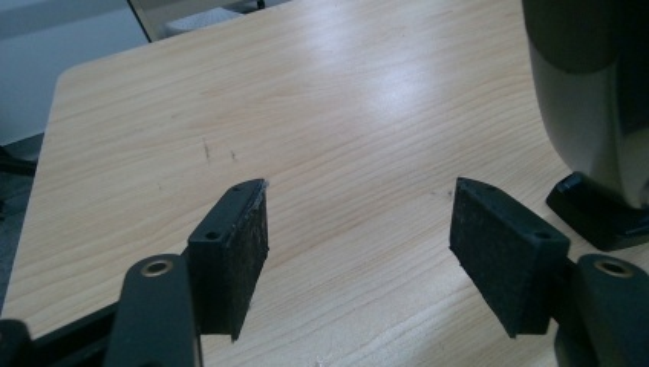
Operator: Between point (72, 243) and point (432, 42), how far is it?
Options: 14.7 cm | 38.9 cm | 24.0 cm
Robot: 38.9 cm
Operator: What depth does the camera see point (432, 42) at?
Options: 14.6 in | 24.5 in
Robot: 14.6 in
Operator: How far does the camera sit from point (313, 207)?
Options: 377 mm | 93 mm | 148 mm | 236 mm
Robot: 236 mm
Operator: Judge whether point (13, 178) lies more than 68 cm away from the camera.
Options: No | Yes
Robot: Yes
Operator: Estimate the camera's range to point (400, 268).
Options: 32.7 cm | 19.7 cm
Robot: 19.7 cm
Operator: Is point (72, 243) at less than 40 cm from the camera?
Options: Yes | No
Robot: Yes
